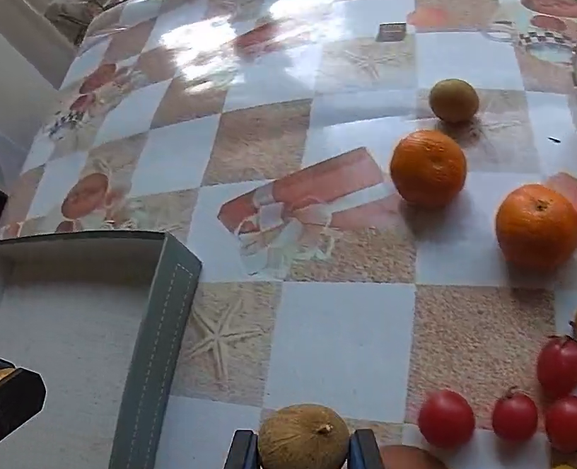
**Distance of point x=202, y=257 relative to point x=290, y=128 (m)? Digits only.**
0.097

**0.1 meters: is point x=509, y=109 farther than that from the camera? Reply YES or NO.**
YES

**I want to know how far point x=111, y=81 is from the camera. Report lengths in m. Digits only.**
0.399

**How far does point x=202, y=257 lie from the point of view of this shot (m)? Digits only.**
0.245

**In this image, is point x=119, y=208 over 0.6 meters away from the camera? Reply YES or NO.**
NO

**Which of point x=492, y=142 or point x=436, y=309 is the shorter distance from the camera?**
point x=436, y=309

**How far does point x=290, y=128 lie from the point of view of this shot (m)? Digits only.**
0.268

